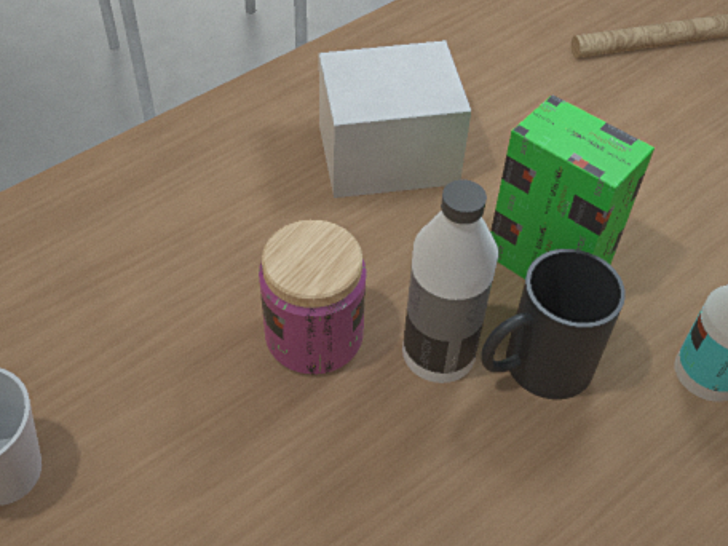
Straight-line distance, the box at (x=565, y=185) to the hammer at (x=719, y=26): 44.3 centimetres.
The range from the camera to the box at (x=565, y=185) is 71.9 centimetres.
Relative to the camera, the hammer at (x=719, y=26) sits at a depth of 102.8 centimetres.
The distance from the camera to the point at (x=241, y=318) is 79.5 centimetres.
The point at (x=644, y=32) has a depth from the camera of 101.4 centimetres.
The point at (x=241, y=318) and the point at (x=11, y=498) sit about 23.6 centimetres from each other.
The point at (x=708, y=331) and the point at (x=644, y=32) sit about 43.5 centimetres from each other.
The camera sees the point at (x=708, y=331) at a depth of 71.3 centimetres.
